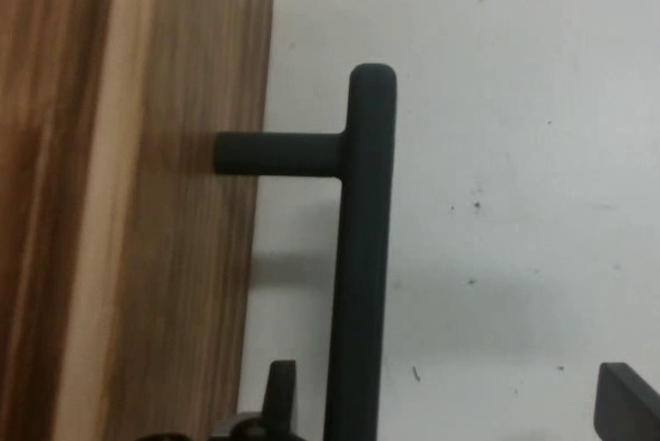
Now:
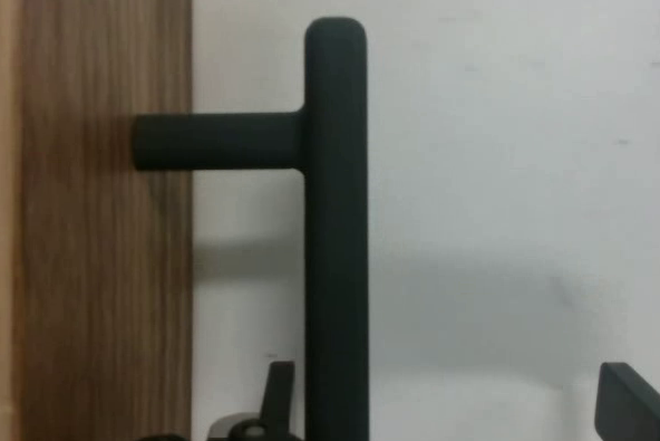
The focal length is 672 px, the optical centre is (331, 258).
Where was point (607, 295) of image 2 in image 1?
out of view
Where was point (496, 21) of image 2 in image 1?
out of view
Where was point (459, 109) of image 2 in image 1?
out of view
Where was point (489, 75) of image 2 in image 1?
out of view
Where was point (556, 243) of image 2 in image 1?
out of view
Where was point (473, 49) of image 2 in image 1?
out of view
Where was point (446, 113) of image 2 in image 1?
out of view
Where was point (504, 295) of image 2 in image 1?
out of view
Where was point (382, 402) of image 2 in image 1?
out of view
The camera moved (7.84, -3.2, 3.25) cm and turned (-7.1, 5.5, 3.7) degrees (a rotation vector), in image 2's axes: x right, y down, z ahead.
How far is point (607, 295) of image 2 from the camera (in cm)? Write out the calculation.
Match in image 1: out of view, so can't triangulate
Depth ≈ 22.3 cm
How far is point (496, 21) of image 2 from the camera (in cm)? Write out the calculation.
Match in image 1: out of view, so can't triangulate
Depth ≈ 23.2 cm
